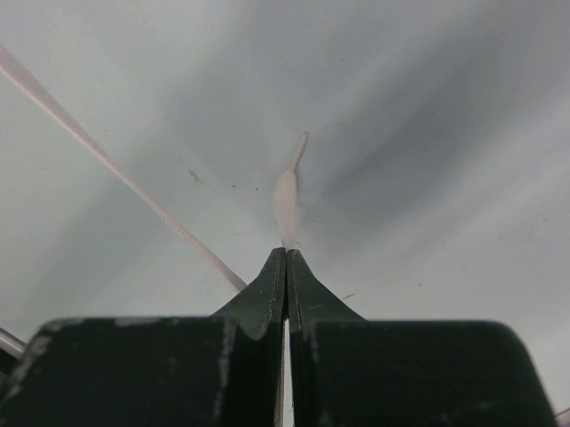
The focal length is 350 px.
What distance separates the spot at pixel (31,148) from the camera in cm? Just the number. 17
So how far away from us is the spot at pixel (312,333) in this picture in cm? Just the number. 4
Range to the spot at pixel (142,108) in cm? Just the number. 16
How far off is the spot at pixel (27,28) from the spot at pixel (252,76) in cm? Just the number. 10
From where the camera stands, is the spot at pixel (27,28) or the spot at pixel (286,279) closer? spot at pixel (286,279)
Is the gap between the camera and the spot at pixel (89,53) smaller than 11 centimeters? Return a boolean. false
